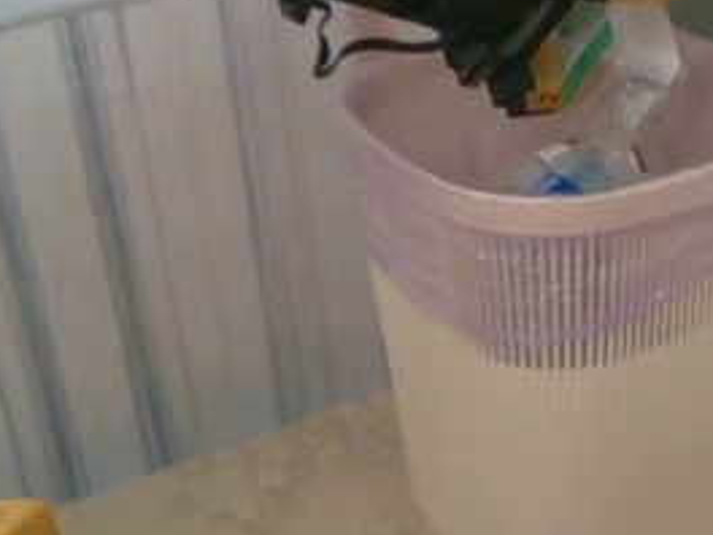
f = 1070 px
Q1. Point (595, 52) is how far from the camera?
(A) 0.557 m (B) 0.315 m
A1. A

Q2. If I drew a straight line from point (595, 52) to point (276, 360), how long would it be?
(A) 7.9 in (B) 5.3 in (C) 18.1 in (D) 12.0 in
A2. C

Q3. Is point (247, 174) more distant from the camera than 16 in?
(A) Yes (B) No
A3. A

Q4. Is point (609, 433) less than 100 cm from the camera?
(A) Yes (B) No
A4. A

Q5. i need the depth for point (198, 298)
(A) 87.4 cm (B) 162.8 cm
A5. A

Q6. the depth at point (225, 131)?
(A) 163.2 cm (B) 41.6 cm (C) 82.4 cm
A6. C

